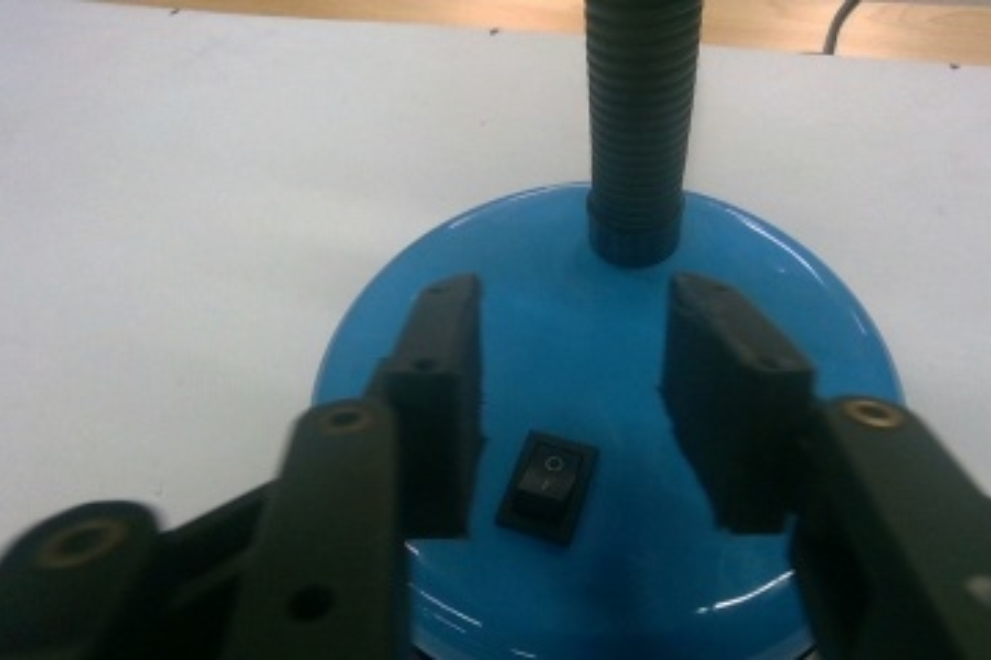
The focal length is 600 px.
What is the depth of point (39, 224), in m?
0.217
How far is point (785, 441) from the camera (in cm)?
7.7
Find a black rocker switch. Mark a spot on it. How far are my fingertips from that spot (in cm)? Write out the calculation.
Where the fingertips would meet: at (577, 375), depth: about 11.2 cm
Black rocker switch: at (557, 460), depth: about 11.8 cm
Forward = object depth - fingertip depth = 11.8 - 11.2 = 0.6 cm
Right of the fingertips: about -0.3 cm
Down from the fingertips: about 1.7 cm
Distance = sqrt(forward^2 + right^2 + down^2) = sqrt(0.6^2 + (-0.3)^2 + 1.7^2) = 1.8 cm
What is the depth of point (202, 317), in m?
0.181
